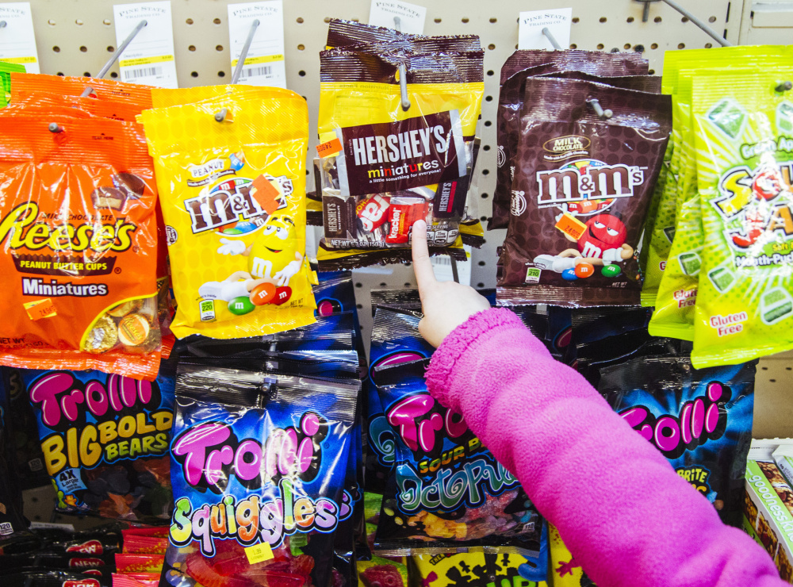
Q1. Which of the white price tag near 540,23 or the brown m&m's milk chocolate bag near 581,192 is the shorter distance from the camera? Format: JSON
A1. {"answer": "brown m&m's milk chocolate bag"}

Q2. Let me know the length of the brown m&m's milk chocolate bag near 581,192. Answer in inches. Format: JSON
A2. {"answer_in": 6.6}

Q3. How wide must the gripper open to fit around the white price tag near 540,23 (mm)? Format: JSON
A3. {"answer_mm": 49}

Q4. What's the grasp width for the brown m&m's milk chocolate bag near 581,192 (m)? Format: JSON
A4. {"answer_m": 0.102}

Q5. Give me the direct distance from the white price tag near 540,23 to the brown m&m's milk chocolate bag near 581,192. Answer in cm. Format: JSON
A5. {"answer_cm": 19.2}

